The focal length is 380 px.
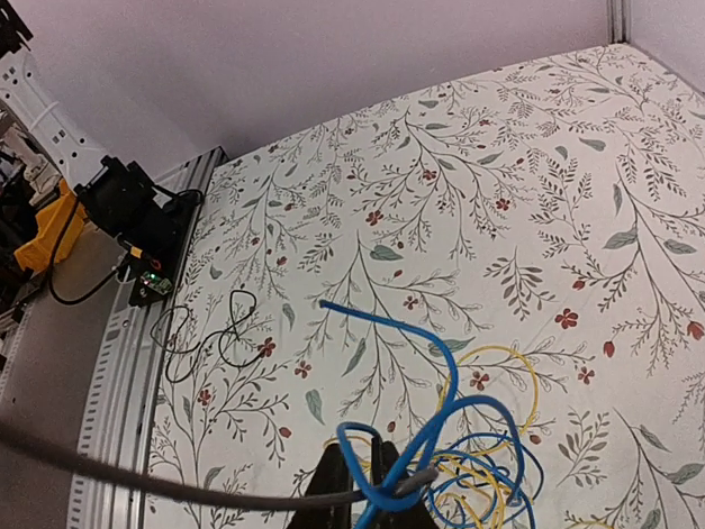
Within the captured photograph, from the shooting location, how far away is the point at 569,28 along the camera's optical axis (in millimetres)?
474

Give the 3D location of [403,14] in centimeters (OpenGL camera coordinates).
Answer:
(7.3, 36.5, -47.4)

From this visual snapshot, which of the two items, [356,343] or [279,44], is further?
[279,44]

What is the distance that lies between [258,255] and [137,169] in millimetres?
181

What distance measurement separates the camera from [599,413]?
0.657 ft

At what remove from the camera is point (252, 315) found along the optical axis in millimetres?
361

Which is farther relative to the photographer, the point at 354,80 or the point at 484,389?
the point at 354,80

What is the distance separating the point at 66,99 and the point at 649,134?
2.871 feet

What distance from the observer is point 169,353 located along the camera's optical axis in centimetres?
37.1

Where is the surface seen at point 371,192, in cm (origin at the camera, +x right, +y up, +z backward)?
(2.0, 7.7, -40.6)

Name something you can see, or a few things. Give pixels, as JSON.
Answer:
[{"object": "yellow cable", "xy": [495, 347]}, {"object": "grey cable", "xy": [164, 488]}, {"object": "blue cable", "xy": [382, 321]}]

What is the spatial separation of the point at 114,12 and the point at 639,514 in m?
0.807

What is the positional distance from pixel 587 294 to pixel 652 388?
3.43 inches

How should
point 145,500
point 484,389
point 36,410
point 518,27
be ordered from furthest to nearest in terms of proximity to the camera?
1. point 518,27
2. point 36,410
3. point 145,500
4. point 484,389

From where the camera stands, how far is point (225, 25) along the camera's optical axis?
470 mm

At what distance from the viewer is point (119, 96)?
0.533 meters

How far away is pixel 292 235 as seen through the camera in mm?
409

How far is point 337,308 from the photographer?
1.082ft
